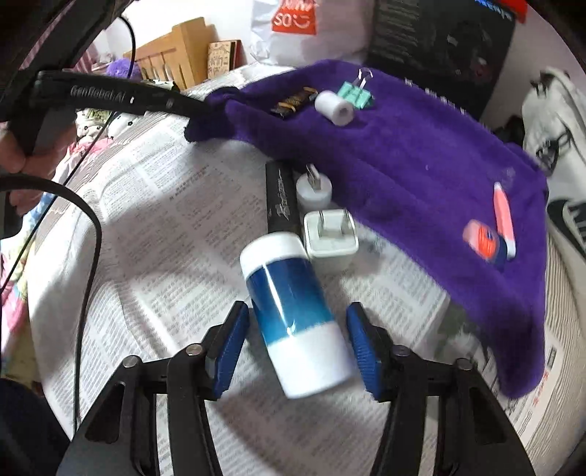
Prompt: Ignore everything else; how wide is the white charger near [329, 238]?
[1] 1 cm
[2] 5 cm
[3] 3 cm
Response: [3] 3 cm

Prompt: I need to know which is nearer the camera, the blue-and-white bottle near [293, 314] or the white charger near [329, 238].
[1] the white charger
[2] the blue-and-white bottle
Response: [2] the blue-and-white bottle

Prompt: need width of the blue-and-white bottle near [293, 314]
[1] 5 cm
[2] 3 cm
[3] 2 cm
Response: [2] 3 cm

